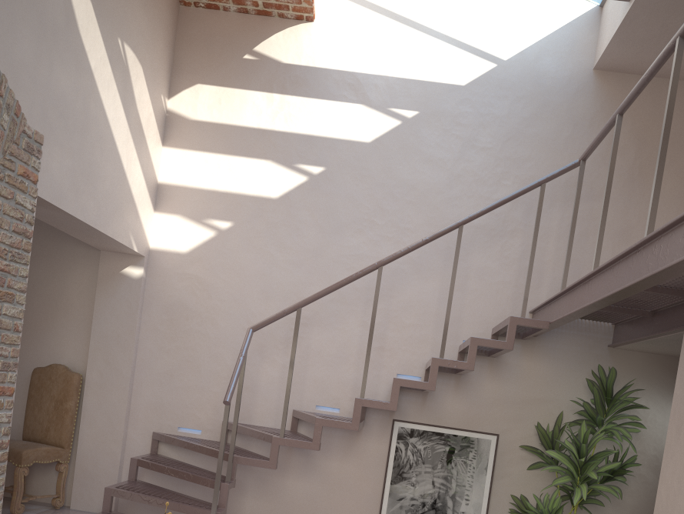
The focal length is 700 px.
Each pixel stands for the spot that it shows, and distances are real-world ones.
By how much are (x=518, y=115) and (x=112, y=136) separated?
3.23 metres

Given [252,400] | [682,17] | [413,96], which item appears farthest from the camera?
[413,96]

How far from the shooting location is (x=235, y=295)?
6122mm

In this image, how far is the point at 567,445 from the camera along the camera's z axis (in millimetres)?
4893

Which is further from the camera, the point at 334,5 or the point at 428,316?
the point at 334,5

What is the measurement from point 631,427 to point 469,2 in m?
3.74

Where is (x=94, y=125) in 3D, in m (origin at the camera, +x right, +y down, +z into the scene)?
(-1.67, -0.84, 5.11)

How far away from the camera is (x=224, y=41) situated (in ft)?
21.5

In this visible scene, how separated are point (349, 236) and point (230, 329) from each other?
4.22ft

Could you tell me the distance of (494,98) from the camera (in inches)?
247

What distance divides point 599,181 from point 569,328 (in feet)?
4.04

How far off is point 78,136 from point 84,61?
463 millimetres

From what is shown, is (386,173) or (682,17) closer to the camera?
(682,17)

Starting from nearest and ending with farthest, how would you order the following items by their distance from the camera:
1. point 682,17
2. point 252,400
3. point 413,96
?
point 682,17
point 252,400
point 413,96

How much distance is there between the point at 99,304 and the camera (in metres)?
6.10

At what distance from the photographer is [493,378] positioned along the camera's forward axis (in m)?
5.82

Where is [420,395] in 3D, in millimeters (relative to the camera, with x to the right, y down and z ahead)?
(663, 1155, 5834)

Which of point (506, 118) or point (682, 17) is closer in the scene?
point (682, 17)

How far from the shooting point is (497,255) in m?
6.02

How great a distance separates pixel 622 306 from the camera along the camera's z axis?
500 centimetres

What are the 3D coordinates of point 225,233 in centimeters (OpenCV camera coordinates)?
(-99, -18, 623)

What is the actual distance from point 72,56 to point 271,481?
3.40m

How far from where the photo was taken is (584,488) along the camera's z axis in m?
4.68
